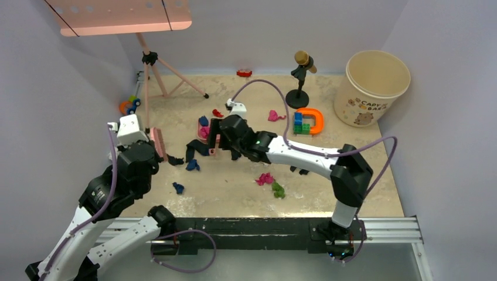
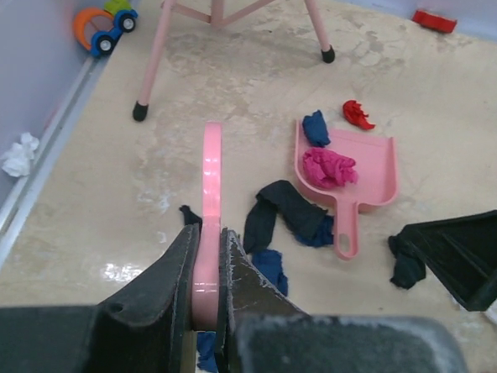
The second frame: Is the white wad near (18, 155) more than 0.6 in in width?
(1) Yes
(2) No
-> 1
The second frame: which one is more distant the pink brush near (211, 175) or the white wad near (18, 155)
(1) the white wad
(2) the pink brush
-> 1
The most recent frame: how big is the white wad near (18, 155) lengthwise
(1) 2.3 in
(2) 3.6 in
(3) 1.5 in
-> 1
